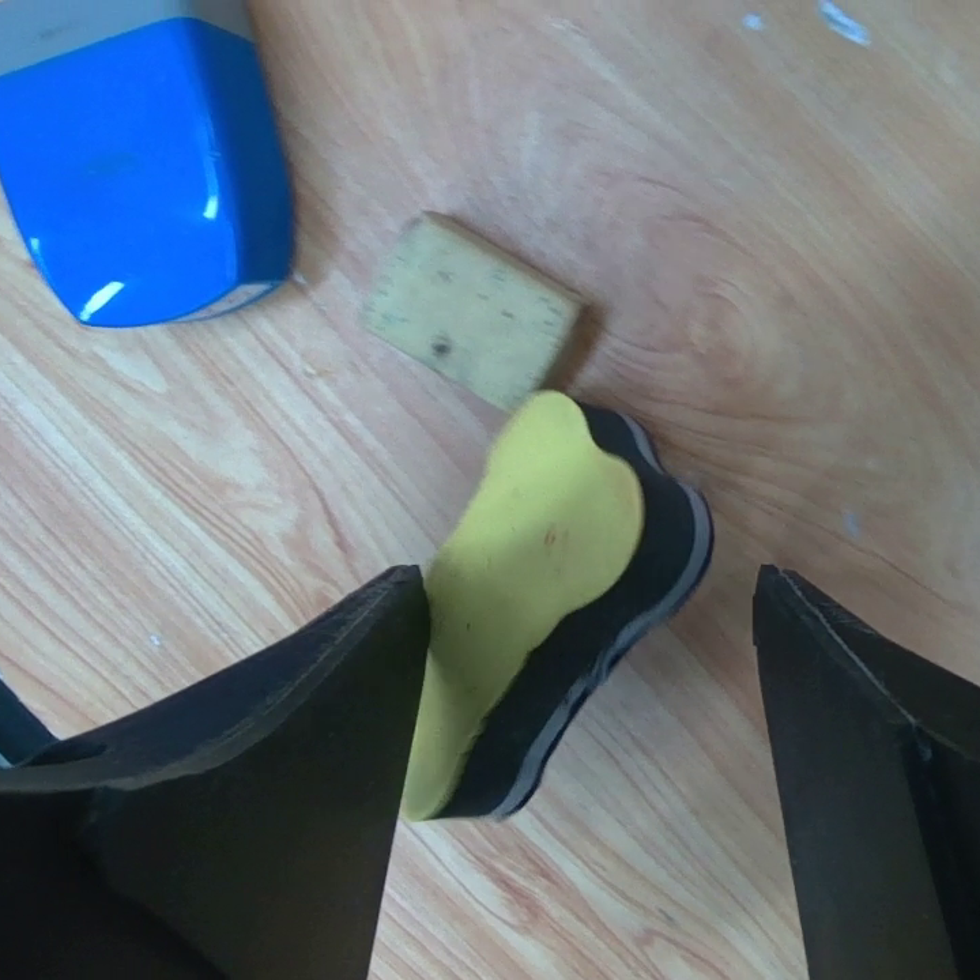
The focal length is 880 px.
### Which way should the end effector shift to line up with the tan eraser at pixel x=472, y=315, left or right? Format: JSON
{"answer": "left"}

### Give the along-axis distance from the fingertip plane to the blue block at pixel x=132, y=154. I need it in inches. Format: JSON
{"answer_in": 2}

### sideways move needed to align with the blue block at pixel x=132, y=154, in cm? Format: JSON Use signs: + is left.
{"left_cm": 7}

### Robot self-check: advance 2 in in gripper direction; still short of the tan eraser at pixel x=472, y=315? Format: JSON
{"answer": false}

